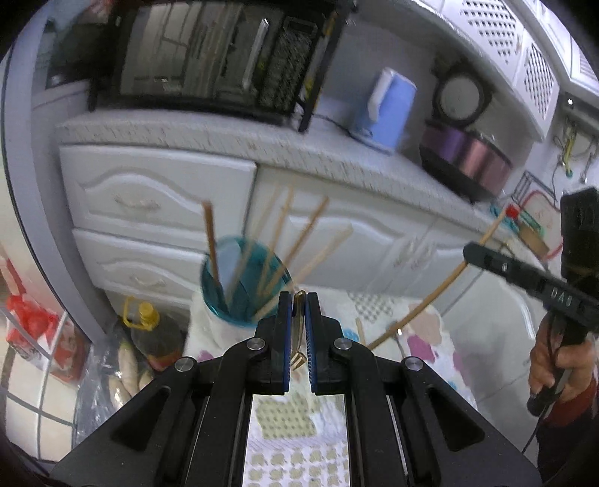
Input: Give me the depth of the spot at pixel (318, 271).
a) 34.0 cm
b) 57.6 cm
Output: b
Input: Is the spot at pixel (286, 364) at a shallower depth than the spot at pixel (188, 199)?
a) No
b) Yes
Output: b
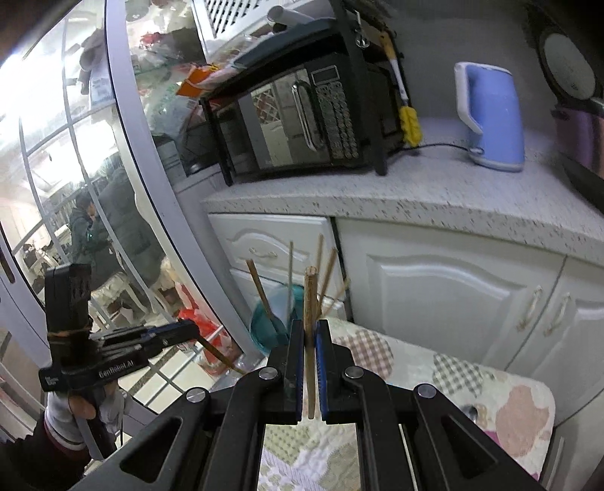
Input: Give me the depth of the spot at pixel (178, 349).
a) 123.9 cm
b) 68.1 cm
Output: a
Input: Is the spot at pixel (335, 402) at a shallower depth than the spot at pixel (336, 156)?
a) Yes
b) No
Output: a
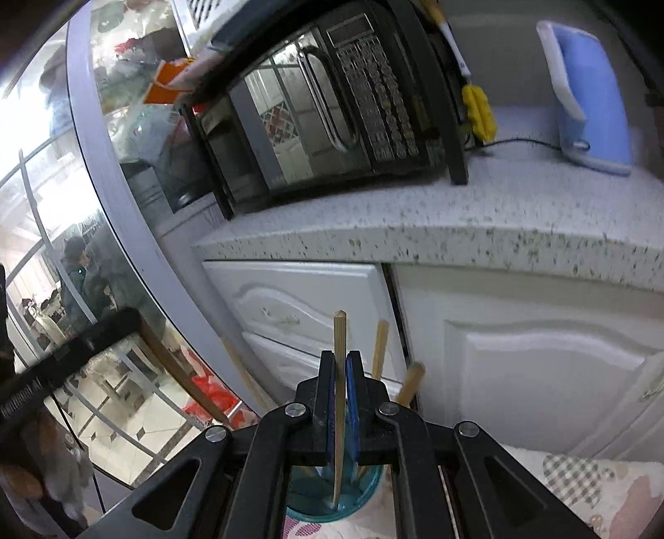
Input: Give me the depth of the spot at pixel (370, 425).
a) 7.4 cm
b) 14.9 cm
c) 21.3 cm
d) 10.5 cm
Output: a
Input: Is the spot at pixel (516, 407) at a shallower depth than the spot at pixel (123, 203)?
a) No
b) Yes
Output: b
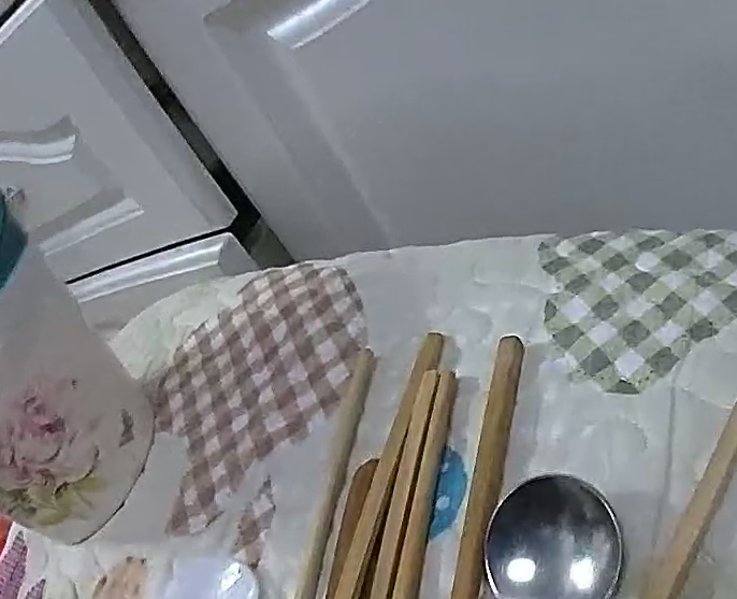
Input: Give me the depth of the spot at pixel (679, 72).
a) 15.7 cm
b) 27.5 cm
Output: b
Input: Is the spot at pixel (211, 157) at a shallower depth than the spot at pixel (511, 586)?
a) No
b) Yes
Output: a
